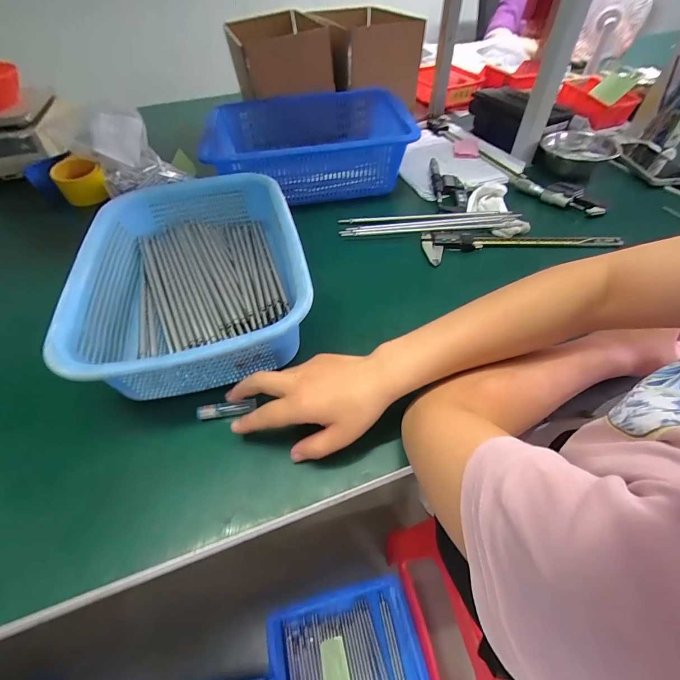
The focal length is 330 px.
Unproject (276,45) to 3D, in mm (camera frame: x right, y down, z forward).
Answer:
(-115, -536, 606)

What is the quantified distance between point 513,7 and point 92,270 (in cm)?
141.2

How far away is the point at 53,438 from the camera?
47.5 centimetres

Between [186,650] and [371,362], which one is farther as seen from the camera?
[186,650]

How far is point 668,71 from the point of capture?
1.918ft

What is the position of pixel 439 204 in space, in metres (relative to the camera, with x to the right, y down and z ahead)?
(0.168, -0.229, 0.559)

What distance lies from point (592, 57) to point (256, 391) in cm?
109.8

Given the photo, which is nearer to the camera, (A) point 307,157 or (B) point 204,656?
(A) point 307,157

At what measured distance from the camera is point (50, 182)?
1.937ft

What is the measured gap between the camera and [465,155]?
66.4cm

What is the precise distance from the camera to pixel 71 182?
56.9 cm

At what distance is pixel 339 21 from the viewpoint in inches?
23.46

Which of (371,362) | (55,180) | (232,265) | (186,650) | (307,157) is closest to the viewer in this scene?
(371,362)

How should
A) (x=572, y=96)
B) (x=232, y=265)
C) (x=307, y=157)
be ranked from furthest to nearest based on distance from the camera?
1. (x=572, y=96)
2. (x=307, y=157)
3. (x=232, y=265)

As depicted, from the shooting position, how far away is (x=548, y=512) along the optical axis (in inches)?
5.25

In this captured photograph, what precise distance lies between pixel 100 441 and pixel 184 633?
671mm

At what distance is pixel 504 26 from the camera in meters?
1.03

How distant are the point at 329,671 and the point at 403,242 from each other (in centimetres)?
90.0

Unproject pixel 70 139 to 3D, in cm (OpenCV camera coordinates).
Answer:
(-49.1, -36.6, 60.7)

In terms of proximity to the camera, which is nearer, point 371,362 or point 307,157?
point 371,362

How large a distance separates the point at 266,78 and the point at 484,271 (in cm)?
66.7

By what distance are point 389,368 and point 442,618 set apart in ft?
2.73

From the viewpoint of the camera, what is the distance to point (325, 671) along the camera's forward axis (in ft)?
2.36
